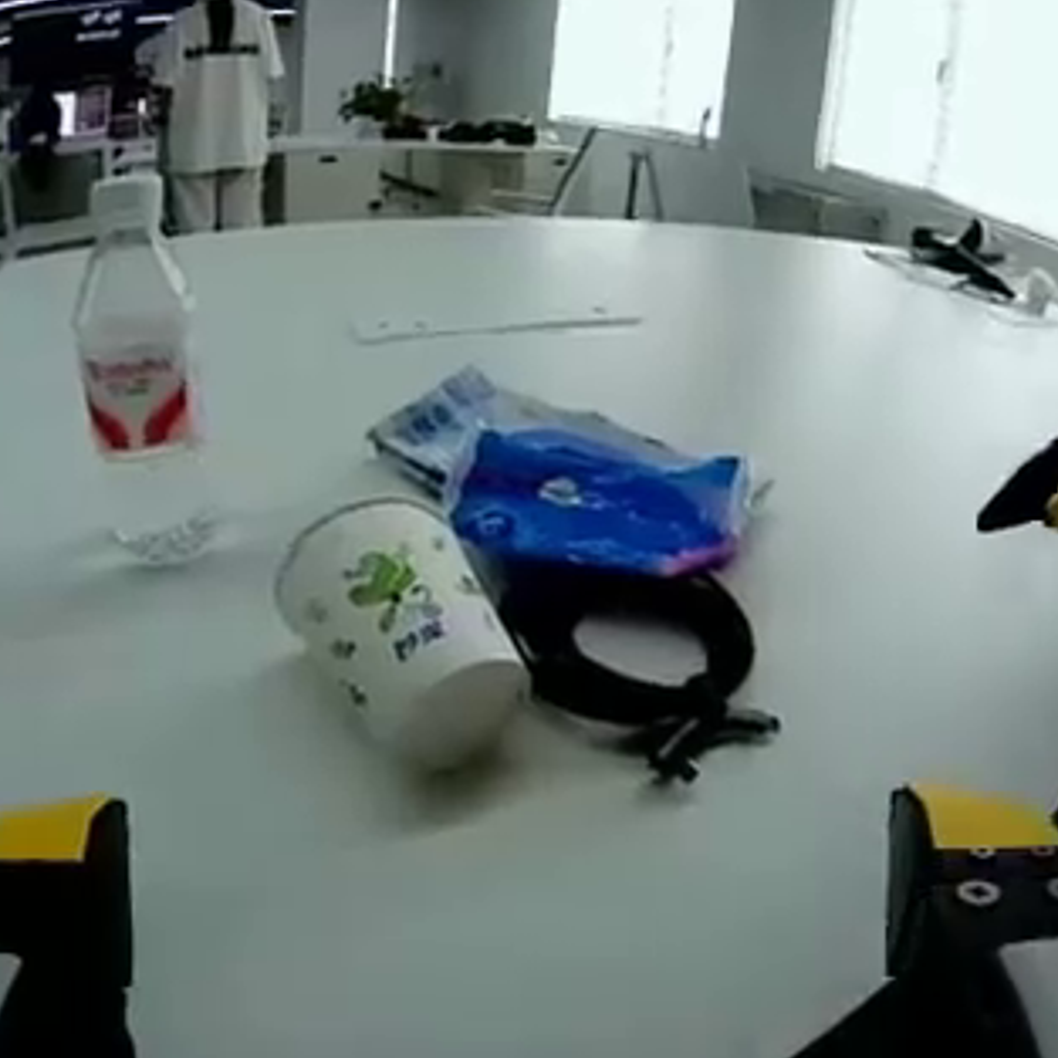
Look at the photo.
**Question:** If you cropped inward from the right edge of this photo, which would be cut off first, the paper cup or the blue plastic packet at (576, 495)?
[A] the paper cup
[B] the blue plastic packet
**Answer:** [B] the blue plastic packet

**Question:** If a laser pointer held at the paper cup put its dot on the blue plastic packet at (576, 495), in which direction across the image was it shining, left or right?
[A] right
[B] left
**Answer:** [A] right

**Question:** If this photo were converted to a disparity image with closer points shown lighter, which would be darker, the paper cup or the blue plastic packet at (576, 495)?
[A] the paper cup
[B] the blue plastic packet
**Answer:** [B] the blue plastic packet

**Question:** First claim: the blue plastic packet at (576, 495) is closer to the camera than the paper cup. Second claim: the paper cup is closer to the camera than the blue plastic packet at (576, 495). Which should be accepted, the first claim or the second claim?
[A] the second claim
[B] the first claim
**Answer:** [A] the second claim

